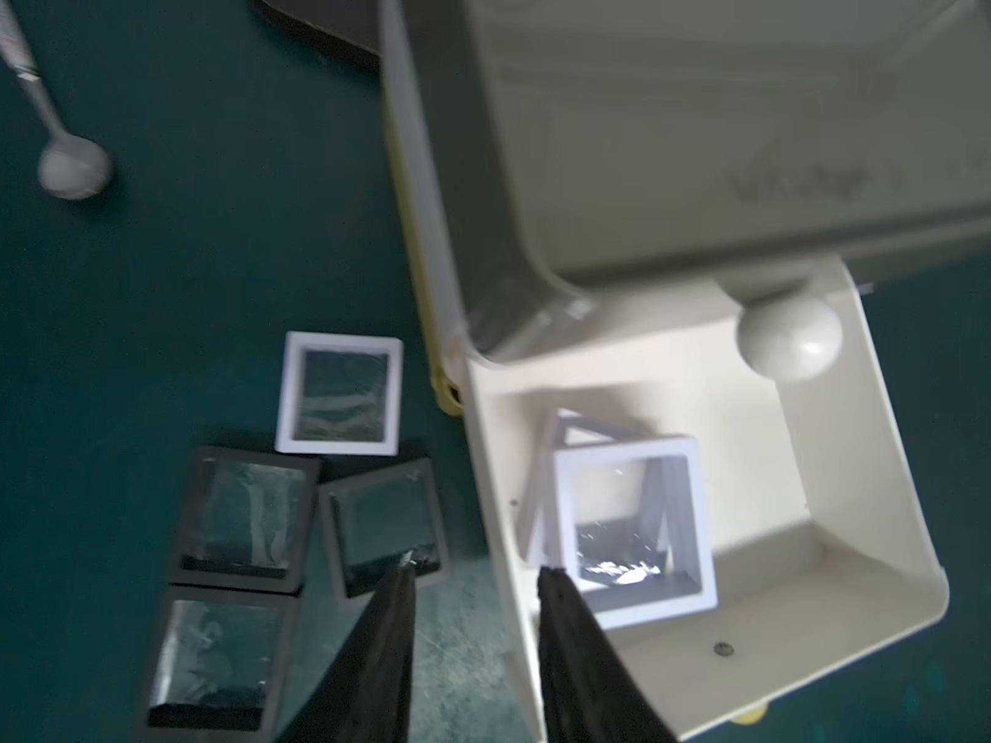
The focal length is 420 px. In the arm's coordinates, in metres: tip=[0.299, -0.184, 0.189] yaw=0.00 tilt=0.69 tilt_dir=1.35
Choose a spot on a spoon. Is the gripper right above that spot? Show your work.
Spoon: pixel (72, 163)
Spot straight below the gripper: (431, 505)
Gap right in the image ≈ -0.221 m
Gap up in the image ≈ 0.191 m
Image right, in the arm's axes = (cos(yaw), sin(yaw)) = (cos(0.00), sin(0.00)) = (1.000, 0.000)
Image up, in the arm's axes = (-sin(yaw), cos(yaw)) = (0.000, 1.000)
Move = gap right * image right + gap up * image up = -0.221 * (1.000, 0.000) + 0.191 * (0.000, 1.000) = (-0.221, 0.191) m
Target = tip + move = (0.299, -0.184) + (-0.221, 0.191) = (0.078, 0.007) m
Length of the move = sqrt((-0.221)^2 + 0.191^2) = 0.292 m
Lined up (within 0.02 m)? 0.292 >= 0.02, so no
